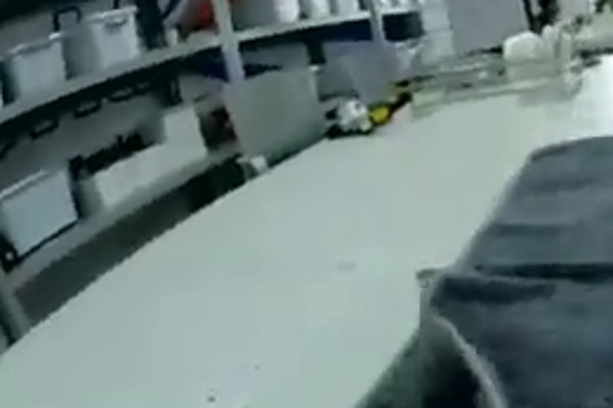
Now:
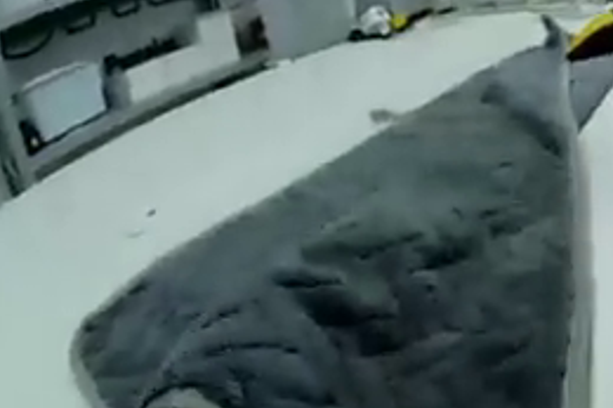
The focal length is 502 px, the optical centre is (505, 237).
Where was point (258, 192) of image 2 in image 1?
[332, 404]
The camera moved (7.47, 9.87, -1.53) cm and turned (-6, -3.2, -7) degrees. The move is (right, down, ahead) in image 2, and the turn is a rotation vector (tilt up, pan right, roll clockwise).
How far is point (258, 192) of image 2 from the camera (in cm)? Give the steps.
In image 1: (332, 404)
Lens distortion: too large to triangulate
Estimated depth ~ 34.1 cm
